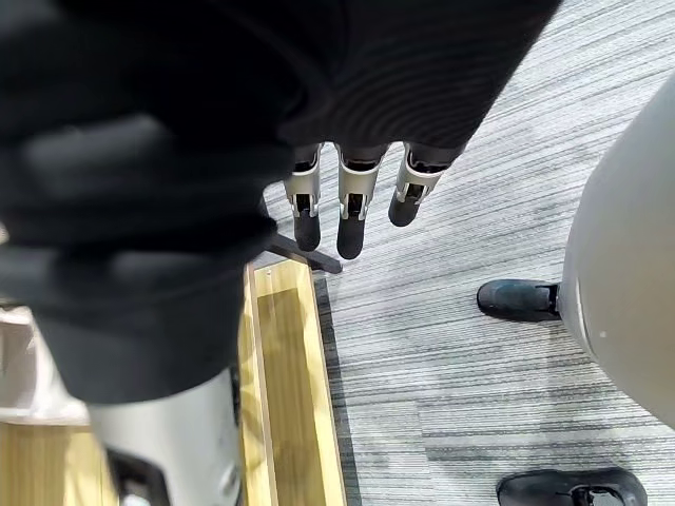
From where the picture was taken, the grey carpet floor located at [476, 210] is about 56.2 cm away.
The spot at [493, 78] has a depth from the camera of 6.2 cm.
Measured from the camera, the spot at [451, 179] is 58.9 cm away.
